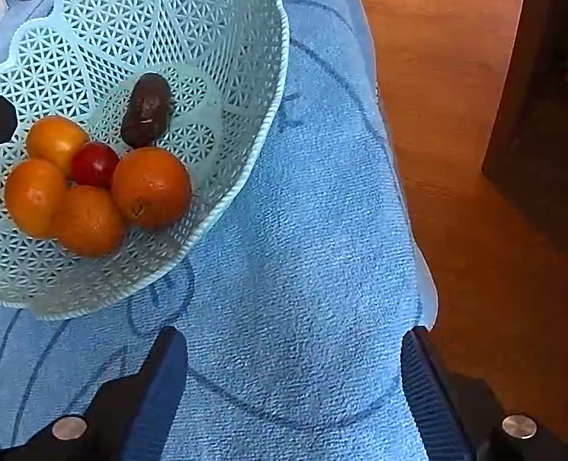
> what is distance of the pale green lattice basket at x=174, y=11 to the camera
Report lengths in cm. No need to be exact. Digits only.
25
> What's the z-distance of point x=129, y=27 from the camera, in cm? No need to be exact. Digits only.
26
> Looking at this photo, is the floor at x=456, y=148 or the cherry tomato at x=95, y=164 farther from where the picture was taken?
floor
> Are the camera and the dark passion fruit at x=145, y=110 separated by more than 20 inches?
no
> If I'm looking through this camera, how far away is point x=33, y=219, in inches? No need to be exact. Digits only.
9
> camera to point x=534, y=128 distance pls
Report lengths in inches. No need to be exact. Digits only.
36
